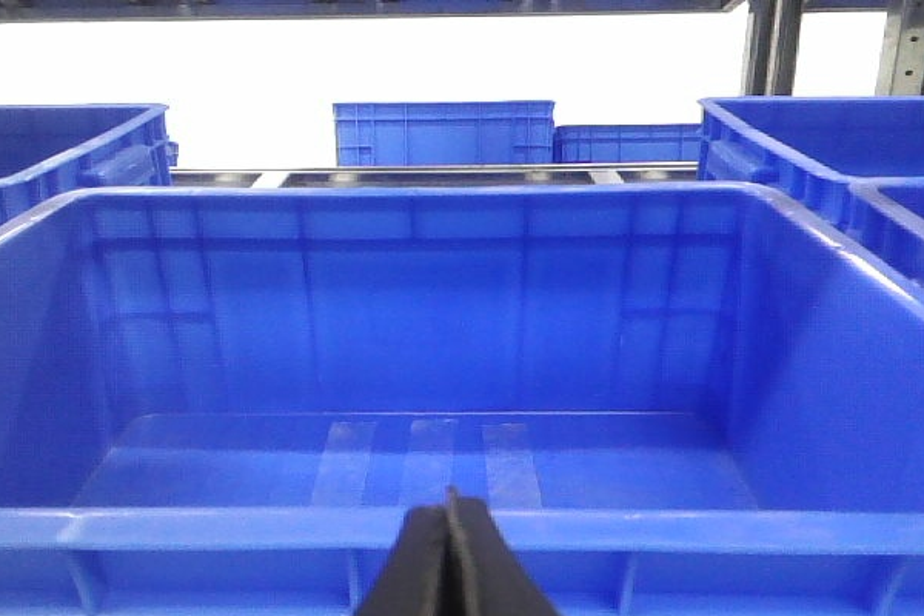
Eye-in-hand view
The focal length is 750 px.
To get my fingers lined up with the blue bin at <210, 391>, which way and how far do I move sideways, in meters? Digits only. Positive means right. -0.151
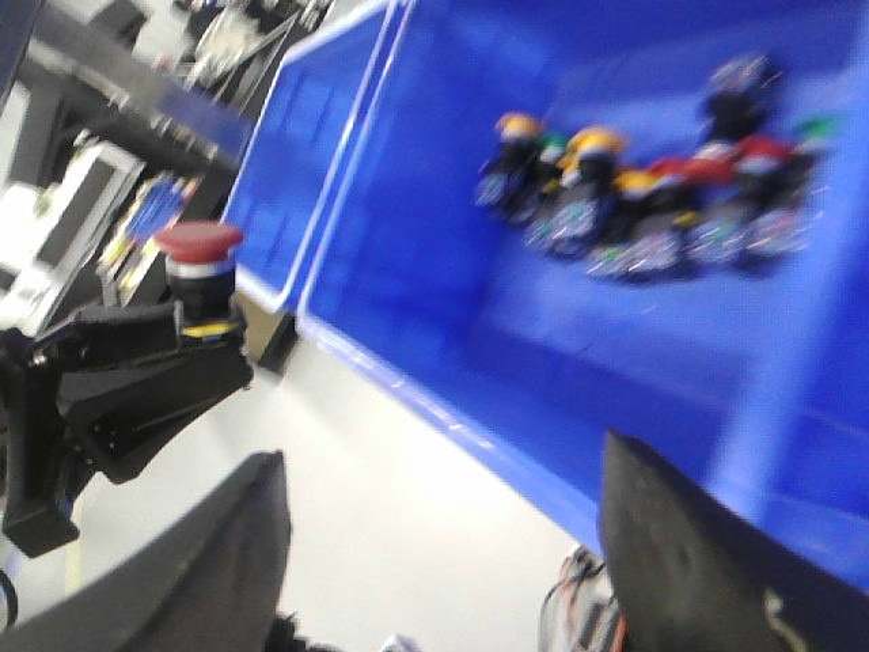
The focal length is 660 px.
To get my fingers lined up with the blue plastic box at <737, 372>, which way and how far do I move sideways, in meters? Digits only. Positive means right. 0.168
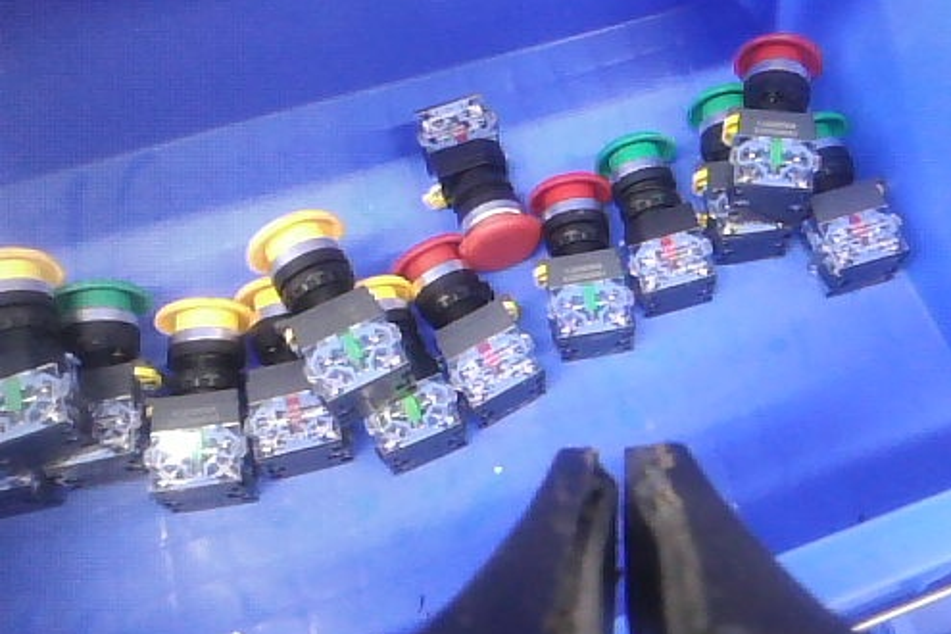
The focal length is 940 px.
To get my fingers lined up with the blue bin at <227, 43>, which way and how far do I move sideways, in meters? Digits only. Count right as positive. -0.163
